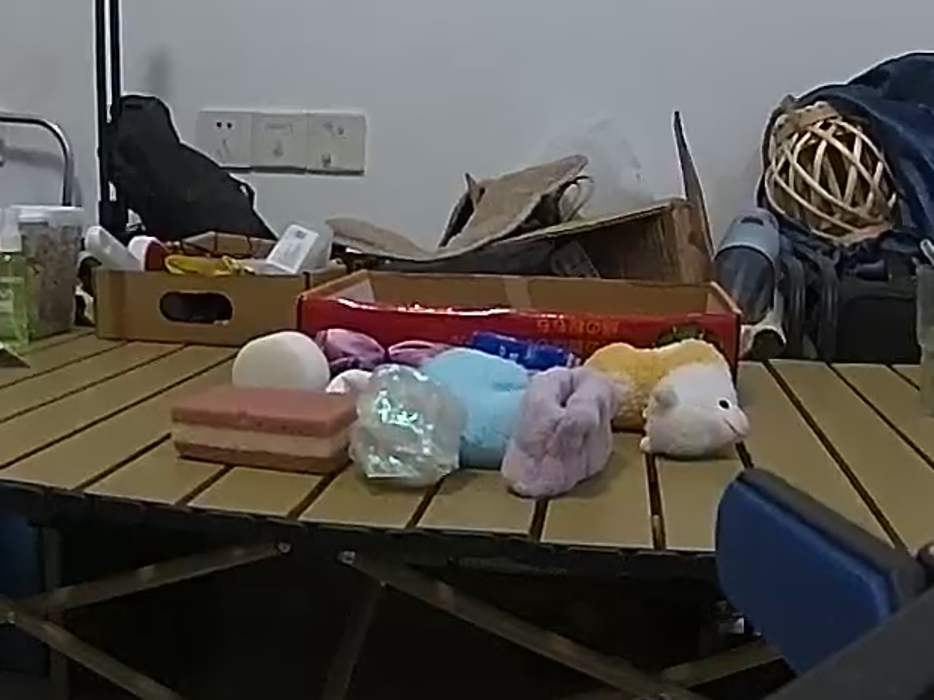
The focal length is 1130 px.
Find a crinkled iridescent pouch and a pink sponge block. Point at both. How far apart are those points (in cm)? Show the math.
Crinkled iridescent pouch: pixel (408, 427), depth ≈ 58.5 cm
Pink sponge block: pixel (267, 427), depth ≈ 62.4 cm
Gap in the image plane ≈ 7.7 cm
Depth gap = 62.4 - 58.5 = 3.9 cm
Total distance = sqrt(gap in the image plane^2 + depth gap^2) = sqrt(7.7^2 + 3.9^2) = 8.6 cm
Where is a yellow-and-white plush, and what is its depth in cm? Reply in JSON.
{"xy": [672, 389], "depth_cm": 64.9}
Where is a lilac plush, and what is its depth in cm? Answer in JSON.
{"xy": [559, 432], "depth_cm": 56.9}
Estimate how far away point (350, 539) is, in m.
0.526
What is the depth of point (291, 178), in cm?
166.8
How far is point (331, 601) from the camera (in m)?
0.632
